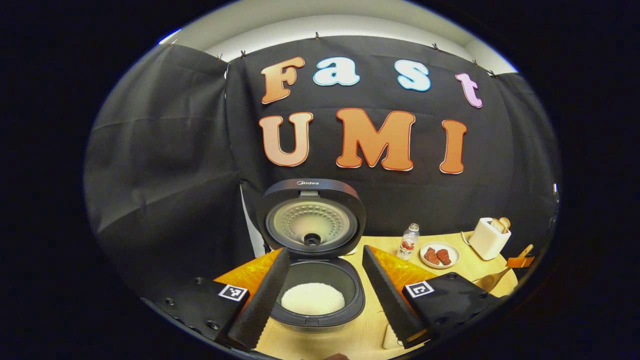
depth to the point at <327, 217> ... 0.34 m
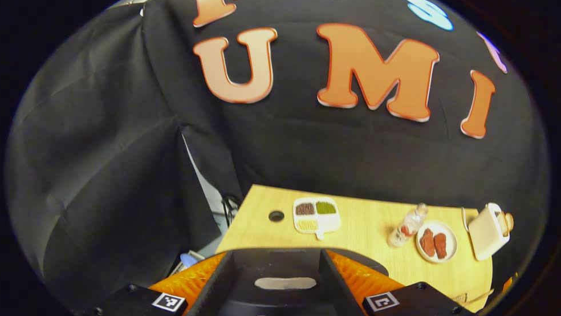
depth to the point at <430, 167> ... 0.51 m
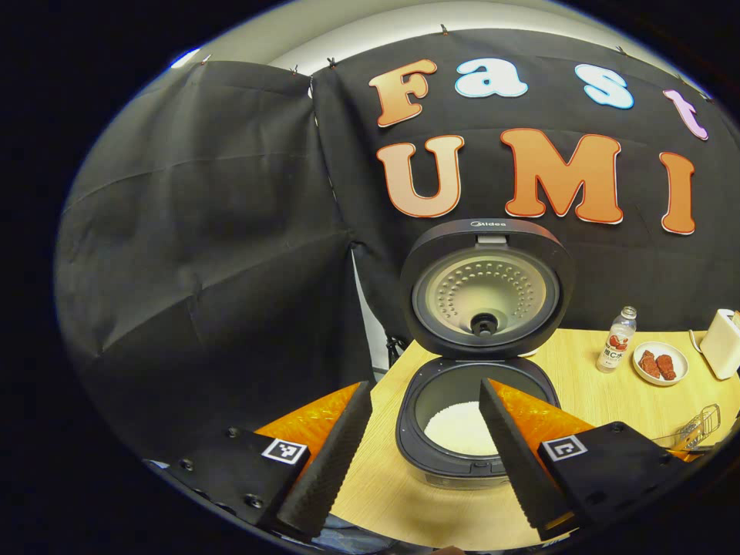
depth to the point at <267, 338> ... 0.74 m
